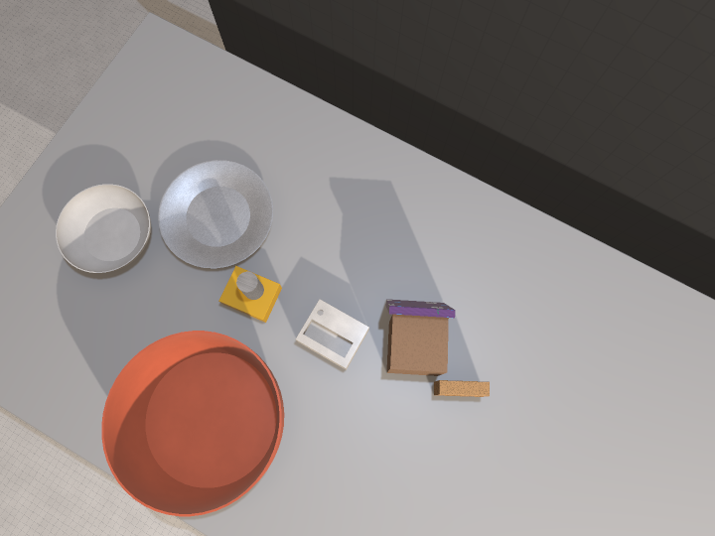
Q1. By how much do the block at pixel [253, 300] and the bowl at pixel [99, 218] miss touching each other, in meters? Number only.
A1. 0.144

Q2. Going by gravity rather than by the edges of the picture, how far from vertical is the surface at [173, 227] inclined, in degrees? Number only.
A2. 67

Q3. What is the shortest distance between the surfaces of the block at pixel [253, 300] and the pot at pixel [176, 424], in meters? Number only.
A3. 0.051

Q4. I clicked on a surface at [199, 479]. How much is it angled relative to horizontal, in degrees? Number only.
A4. 0

